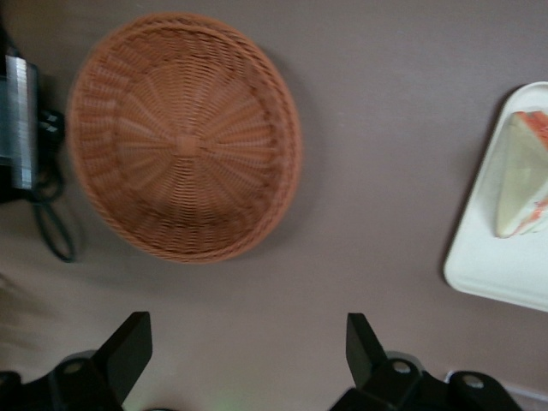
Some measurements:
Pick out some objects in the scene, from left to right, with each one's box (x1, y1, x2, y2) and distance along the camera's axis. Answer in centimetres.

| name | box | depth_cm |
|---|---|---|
| brown wicker basket | [68, 13, 301, 263] | 42.9 |
| white tray | [444, 81, 548, 312] | 43.3 |

